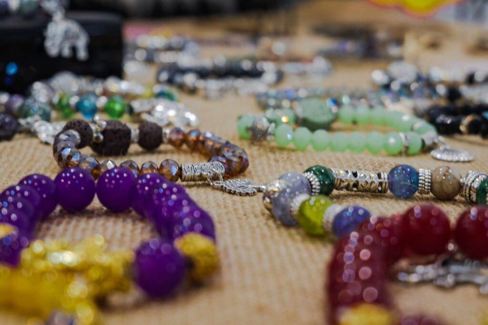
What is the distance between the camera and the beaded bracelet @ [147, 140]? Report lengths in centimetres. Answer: About 30.9 cm
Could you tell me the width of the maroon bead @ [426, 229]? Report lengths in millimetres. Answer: About 12 mm
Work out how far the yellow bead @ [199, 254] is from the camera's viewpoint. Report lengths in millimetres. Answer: About 199 mm
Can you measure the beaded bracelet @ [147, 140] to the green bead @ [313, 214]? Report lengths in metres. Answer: About 0.097 m
